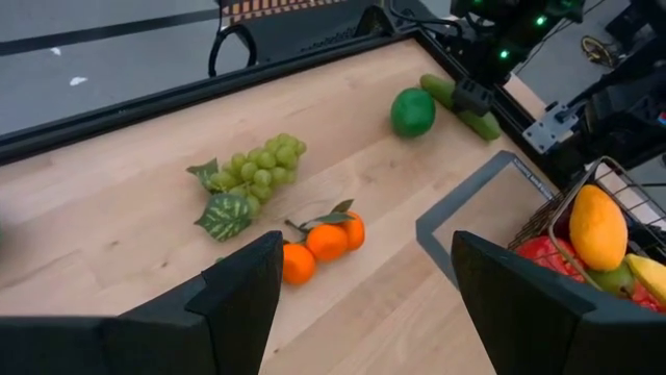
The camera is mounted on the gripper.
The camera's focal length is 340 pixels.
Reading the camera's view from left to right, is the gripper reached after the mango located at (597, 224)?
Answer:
no
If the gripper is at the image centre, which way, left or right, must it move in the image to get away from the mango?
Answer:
left
